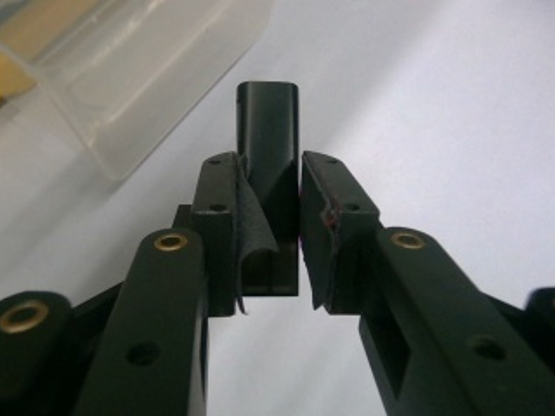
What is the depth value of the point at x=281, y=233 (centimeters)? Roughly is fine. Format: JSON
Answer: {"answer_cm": 11}
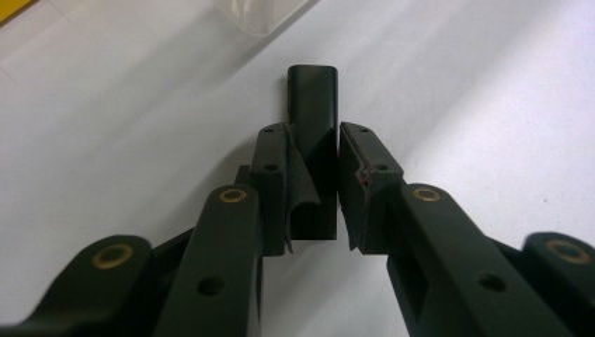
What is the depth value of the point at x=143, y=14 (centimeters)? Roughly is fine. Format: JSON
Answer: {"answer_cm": 12}
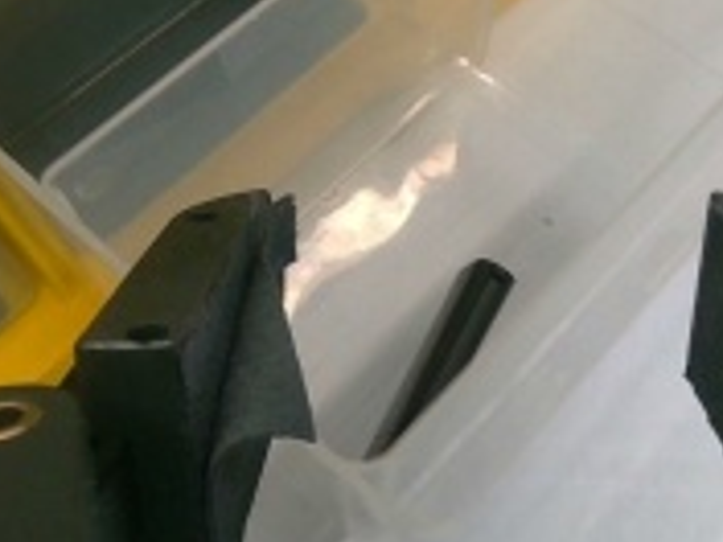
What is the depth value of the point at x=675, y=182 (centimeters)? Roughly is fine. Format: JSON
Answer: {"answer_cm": 13}
